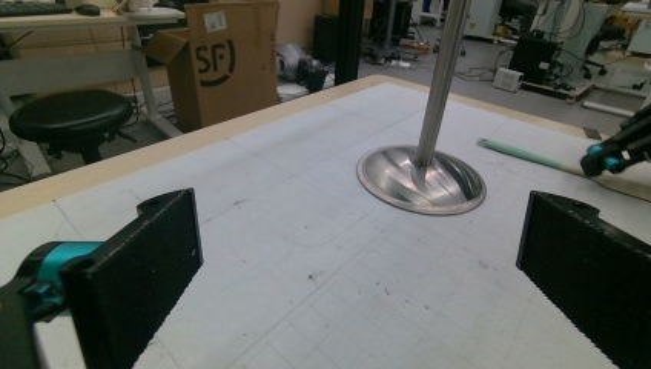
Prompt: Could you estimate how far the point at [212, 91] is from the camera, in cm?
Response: It's about 166.8 cm away.

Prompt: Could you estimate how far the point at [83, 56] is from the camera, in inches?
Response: Maybe 64.0 in.

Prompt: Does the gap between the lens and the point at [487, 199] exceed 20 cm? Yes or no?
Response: yes

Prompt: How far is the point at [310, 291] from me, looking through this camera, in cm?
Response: Somewhere near 25.1 cm.

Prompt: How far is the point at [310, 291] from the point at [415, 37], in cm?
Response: About 437.1 cm, straight-line.

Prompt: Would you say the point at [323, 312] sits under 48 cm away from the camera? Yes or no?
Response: yes

